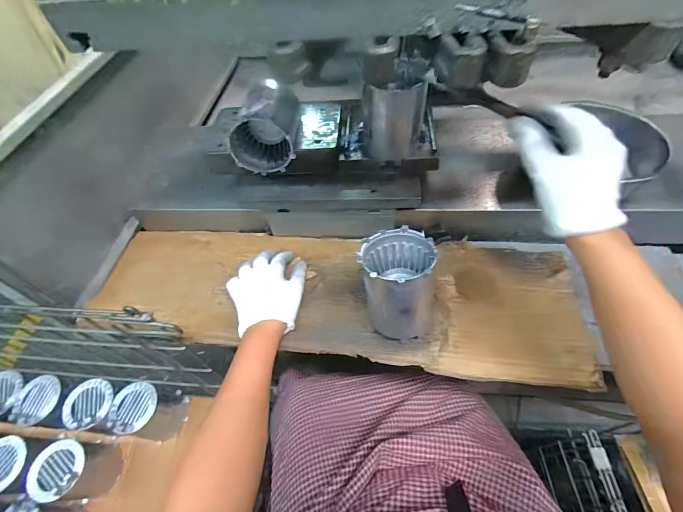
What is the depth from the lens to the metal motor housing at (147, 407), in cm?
66.2
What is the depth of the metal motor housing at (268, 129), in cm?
52.2
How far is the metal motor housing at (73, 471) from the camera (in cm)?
61.1
